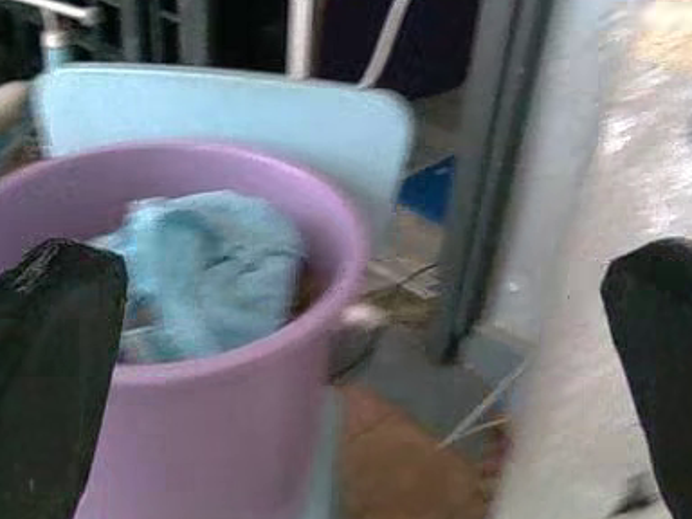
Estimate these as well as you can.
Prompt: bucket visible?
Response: Yes.

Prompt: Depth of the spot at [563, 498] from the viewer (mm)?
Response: 493

